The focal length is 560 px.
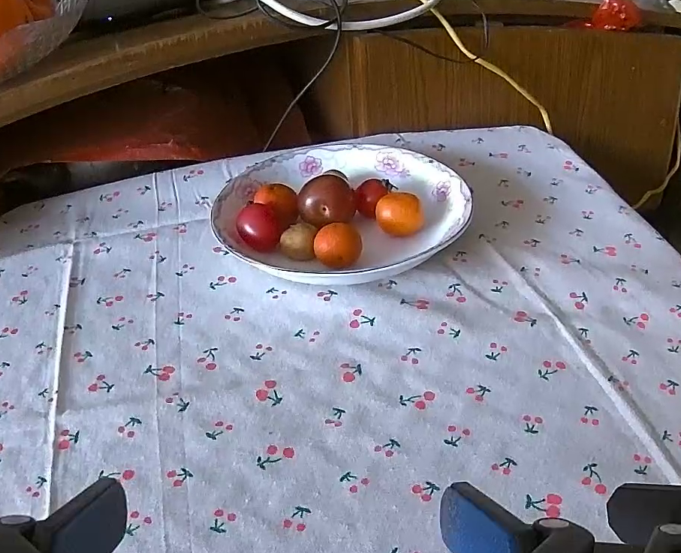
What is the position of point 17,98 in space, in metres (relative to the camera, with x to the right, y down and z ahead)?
(-0.239, -0.145, 0.360)

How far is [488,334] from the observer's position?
31.7cm

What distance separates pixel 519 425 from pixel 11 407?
0.927ft

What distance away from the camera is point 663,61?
1.814 ft

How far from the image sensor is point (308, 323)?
33.6 cm

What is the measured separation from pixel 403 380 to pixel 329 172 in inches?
7.78

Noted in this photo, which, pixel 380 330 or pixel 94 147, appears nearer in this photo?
pixel 380 330

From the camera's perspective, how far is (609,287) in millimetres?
341

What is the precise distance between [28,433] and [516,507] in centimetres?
25.4

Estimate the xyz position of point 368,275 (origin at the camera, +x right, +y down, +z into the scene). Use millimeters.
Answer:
(16, -1, 323)

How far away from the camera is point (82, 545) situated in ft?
0.325

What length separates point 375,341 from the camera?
1.047 ft

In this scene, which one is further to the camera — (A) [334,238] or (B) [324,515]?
(A) [334,238]

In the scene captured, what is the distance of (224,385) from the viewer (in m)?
0.294

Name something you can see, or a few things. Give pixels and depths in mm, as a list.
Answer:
- plate (446,198): 403 mm
- fruits (327,199): 380 mm

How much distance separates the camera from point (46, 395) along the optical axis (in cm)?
28.5

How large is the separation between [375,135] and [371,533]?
0.378 metres

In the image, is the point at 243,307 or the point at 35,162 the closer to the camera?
the point at 243,307
